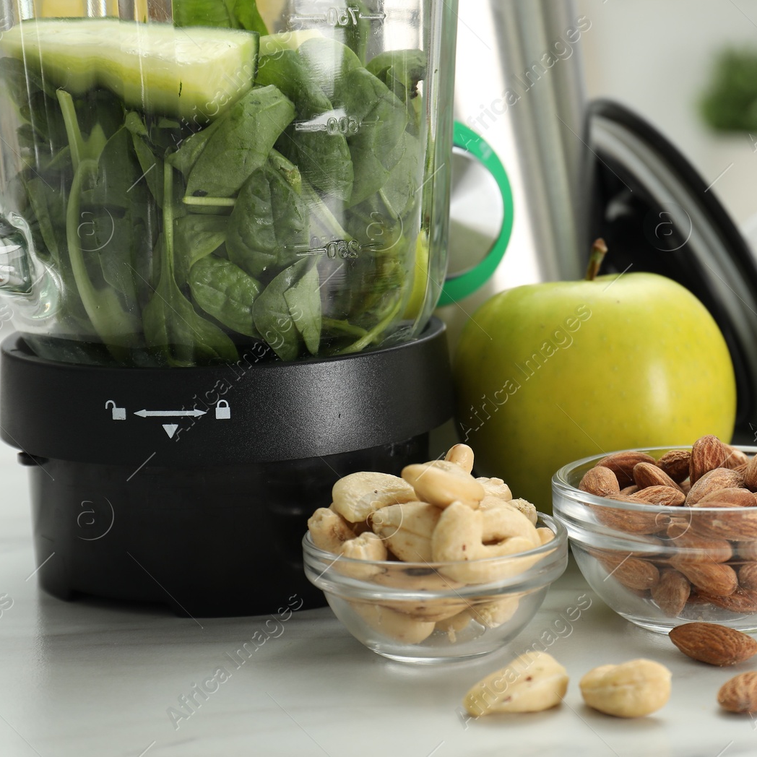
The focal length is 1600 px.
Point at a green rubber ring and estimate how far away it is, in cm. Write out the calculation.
Pixel: (499, 248)
Endpoints: (471, 294), (487, 144)
Apparent size = √((487 - 471)² + (294 - 144)²) = 151 px
Actual size ≈ 4.8 cm
Distance from the camera = focal length × actual size / apparent size = 1600 × 4.8 / 151 = 50.9 cm
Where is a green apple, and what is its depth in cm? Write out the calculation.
Pixel: (589, 375)
Endpoints: (459, 402), (725, 347)
Apparent size = √((725 - 459)² + (402 - 347)²) = 272 px
Actual size ≈ 8.1 cm
Distance from the camera = focal length × actual size / apparent size = 1600 × 8.1 / 272 = 47.6 cm
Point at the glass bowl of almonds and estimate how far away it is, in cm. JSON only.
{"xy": [709, 531], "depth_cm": 39.8}
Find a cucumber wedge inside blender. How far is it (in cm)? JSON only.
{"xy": [141, 61], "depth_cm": 39.5}
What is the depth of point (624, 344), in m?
0.472
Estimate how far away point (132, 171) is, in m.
0.403
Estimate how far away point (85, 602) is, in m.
0.443
